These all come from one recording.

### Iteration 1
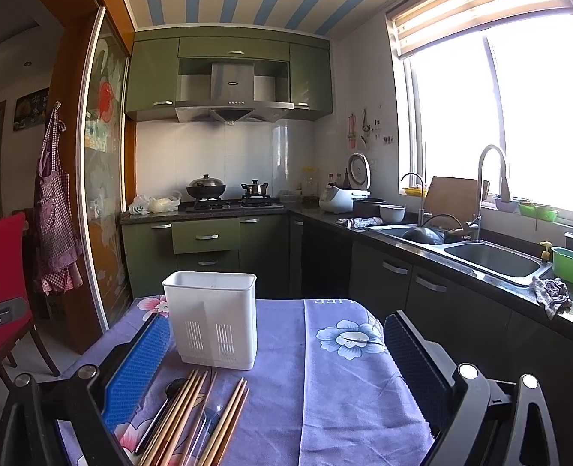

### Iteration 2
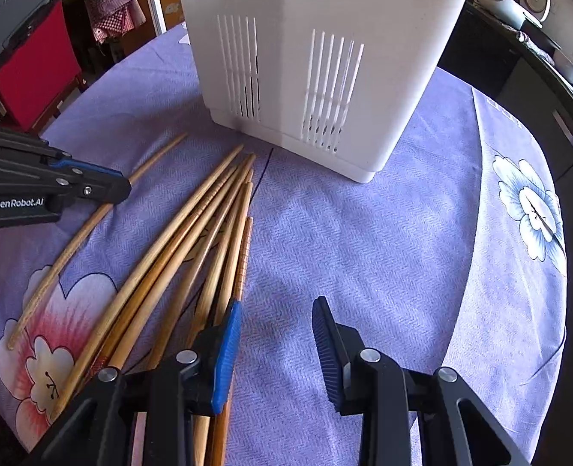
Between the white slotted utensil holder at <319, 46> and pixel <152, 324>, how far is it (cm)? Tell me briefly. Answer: Approximately 17 cm.
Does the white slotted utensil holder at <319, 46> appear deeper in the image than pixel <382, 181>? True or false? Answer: False.
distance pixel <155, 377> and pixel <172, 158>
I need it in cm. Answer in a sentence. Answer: They're about 15 cm apart.
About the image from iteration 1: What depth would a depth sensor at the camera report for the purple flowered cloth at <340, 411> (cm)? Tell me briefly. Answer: 31 cm, roughly.
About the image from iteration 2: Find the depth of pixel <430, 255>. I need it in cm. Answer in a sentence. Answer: Its depth is about 15 cm.
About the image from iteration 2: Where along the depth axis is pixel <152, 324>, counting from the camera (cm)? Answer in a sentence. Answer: It's roughly 13 cm from the lens.
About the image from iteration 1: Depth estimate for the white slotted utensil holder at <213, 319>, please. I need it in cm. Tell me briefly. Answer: 37 cm or so.
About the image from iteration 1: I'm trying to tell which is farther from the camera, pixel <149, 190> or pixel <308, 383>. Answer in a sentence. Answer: Pixel <149, 190> is further away.
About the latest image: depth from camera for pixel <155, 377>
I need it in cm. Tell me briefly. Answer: Close to 6 cm.
